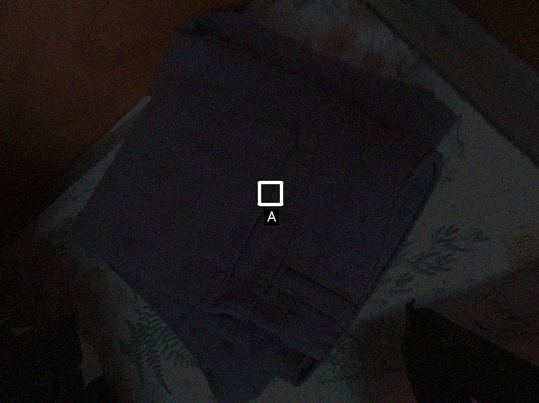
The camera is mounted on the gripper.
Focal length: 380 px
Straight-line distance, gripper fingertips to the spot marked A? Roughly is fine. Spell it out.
Eighteen centimetres
